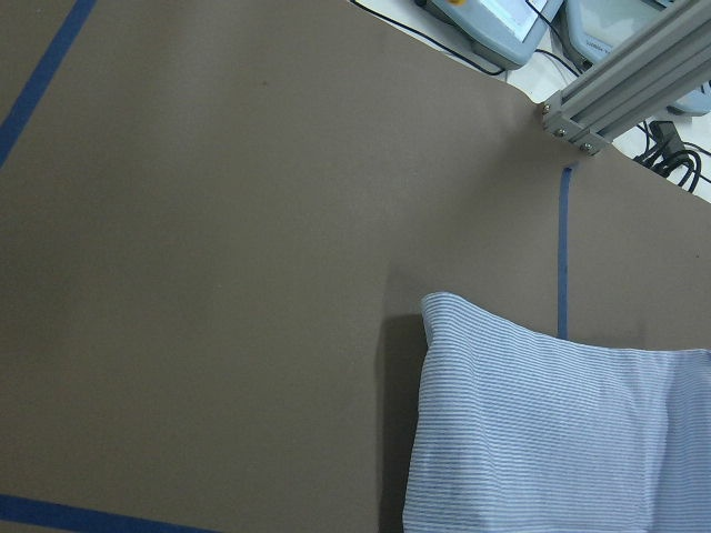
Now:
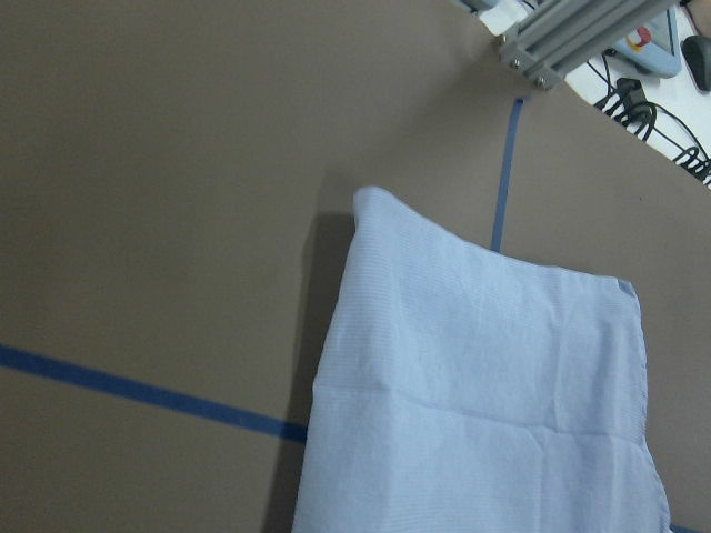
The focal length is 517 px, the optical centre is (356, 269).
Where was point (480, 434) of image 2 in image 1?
out of view
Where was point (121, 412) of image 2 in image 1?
out of view
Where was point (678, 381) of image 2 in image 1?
out of view
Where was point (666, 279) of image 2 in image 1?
out of view
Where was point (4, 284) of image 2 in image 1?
out of view
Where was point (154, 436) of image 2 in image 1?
out of view
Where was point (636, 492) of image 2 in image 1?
out of view
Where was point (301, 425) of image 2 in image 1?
out of view
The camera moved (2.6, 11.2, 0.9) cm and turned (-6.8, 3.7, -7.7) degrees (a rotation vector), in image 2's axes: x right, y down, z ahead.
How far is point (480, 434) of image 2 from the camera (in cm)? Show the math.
Match in image 1: out of view, so can't triangulate
Depth by eye ≈ 35.8 cm
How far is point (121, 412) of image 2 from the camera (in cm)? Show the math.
Match in image 1: out of view, so can't triangulate
Depth by eye ≈ 25.0 cm
